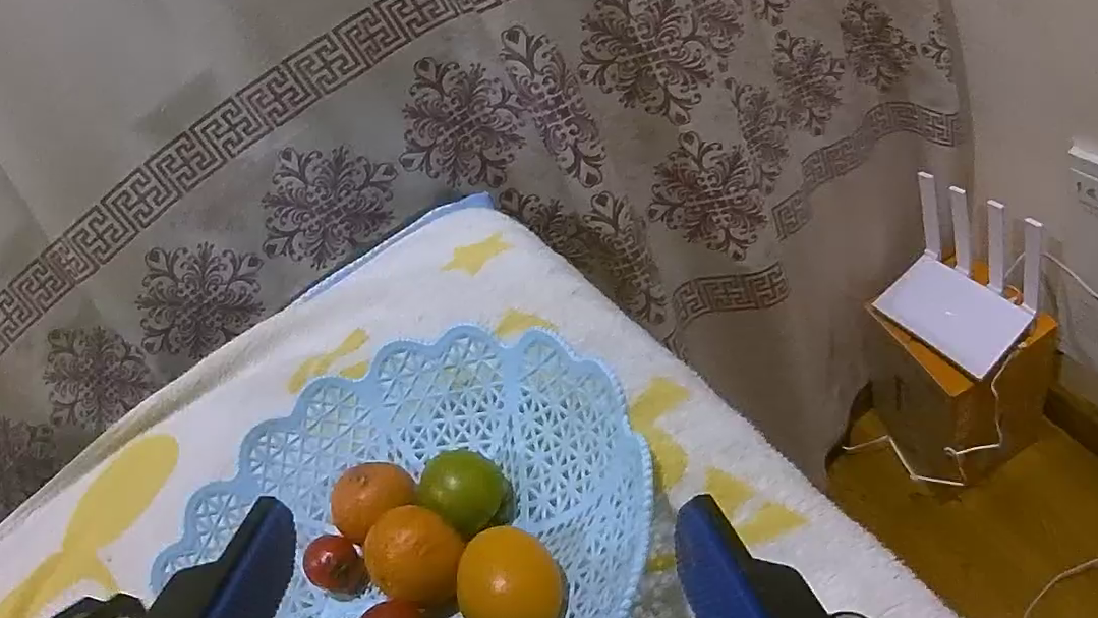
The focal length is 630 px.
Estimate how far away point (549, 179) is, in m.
0.60
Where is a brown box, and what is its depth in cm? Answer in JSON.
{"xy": [930, 405], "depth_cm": 70.1}
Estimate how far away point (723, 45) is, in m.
0.56
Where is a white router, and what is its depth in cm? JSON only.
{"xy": [964, 318], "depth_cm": 67.1}
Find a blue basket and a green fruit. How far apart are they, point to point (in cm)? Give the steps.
Blue basket: at (534, 405), depth ≈ 25.0 cm
Green fruit: at (461, 484), depth ≈ 23.7 cm
Offset across the image ≈ 4.1 cm
Depth offset = 25.0 - 23.7 = 1.3 cm
Distance = √(offset across the image² + depth offset²) = √(4.1² + 1.3²) = 4.3 cm
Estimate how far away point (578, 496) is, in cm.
22.1
